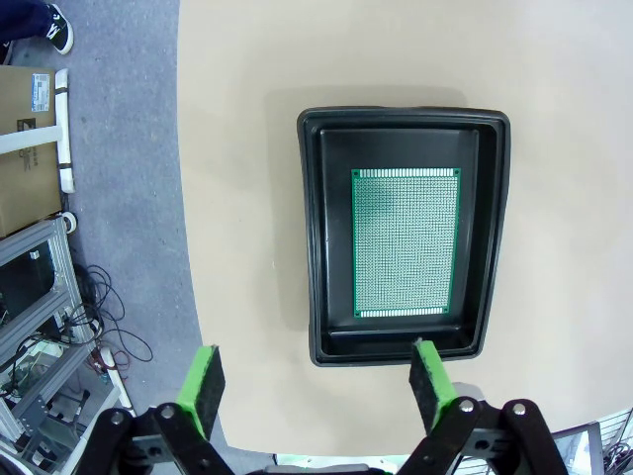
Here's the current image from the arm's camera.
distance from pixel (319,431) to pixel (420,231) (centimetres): 23.6
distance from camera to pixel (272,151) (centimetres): 24.3
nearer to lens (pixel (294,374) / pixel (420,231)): pixel (420,231)
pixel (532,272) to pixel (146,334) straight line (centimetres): 149.0
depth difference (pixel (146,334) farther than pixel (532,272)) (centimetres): 111.3
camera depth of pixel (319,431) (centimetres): 33.9
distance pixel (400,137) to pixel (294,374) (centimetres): 22.3
